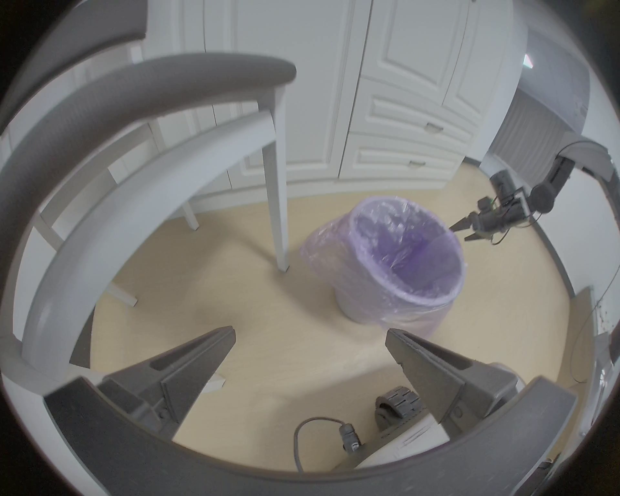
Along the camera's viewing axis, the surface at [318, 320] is 39.6 cm out.
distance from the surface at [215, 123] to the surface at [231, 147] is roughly 39.2 cm
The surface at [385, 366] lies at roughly 33.3 cm from the camera.
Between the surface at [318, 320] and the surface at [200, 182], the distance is 38.2 cm.
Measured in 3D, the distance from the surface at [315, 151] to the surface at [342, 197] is 24.1 cm.
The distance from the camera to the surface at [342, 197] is 69.6 cm.
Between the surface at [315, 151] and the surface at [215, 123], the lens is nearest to the surface at [215, 123].
